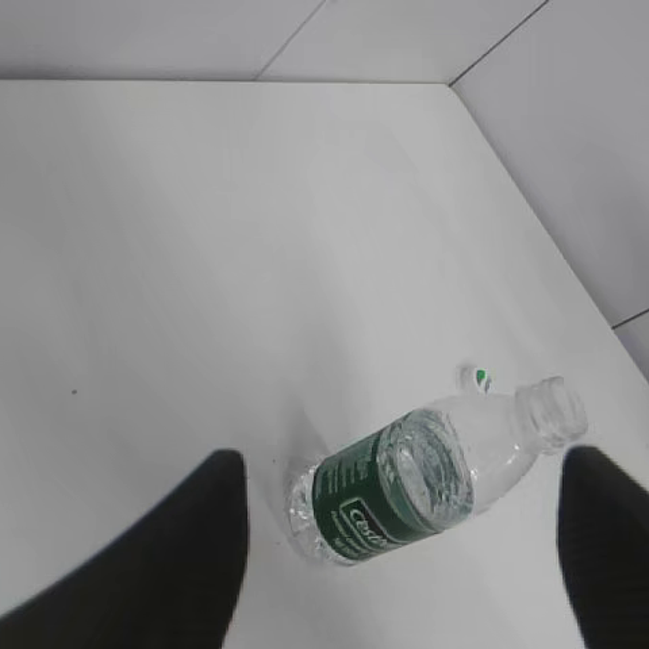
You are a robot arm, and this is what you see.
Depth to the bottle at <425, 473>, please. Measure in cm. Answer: 32.5cm
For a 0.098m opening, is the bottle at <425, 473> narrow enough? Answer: Yes
